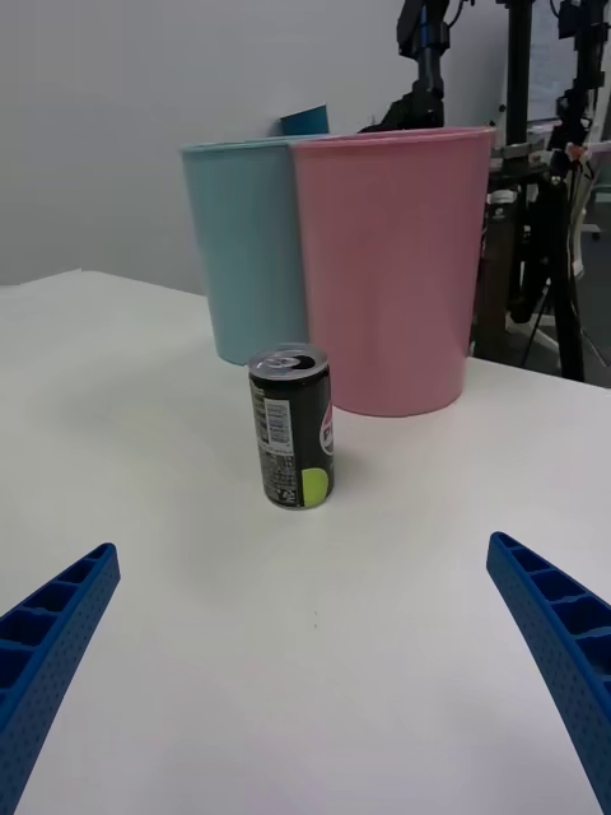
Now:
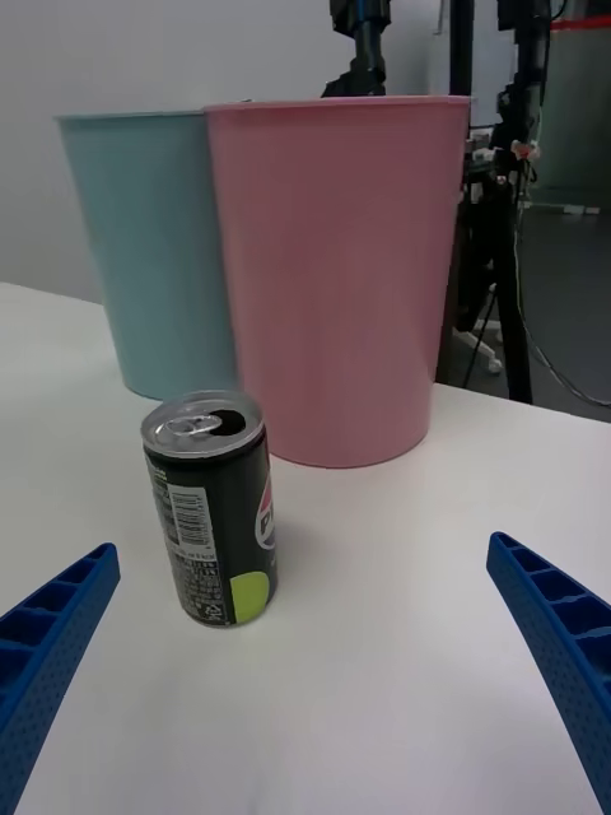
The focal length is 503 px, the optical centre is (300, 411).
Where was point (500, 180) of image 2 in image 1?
[555, 180]
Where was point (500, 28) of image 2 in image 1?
[561, 36]
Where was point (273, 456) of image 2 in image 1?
[334, 407]
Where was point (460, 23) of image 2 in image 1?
[517, 39]
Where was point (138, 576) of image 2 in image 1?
[235, 478]
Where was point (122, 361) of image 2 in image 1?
[218, 335]
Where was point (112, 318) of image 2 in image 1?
[212, 301]
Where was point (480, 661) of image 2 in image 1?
[475, 537]
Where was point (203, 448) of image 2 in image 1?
[288, 374]
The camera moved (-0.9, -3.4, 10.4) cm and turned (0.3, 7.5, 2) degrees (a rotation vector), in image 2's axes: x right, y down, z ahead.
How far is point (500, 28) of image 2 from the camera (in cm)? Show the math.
Same point in image 1: (561, 36)
Lens distortion: too large to triangulate
Depth by eye: about 76.3 cm
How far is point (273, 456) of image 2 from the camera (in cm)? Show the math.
Same point in image 1: (334, 407)
Lens distortion: small
Corrected for the turn = (334, 407) rotated by (-0.3, -7.5, -2) degrees = (268, 410)
Shift in y = 410 - 456 = -46 px
Pixels from centre = 410 - 411 = -1 px
Depth = (focal length * move down - pixels from centre * move ahead) / shift = (503 * (-3.4) - (-1) * 10.4) / (-46) = (-1710.2 - (-10.4)) / (-46) = -1699.8 / (-46) = 37.0 cm
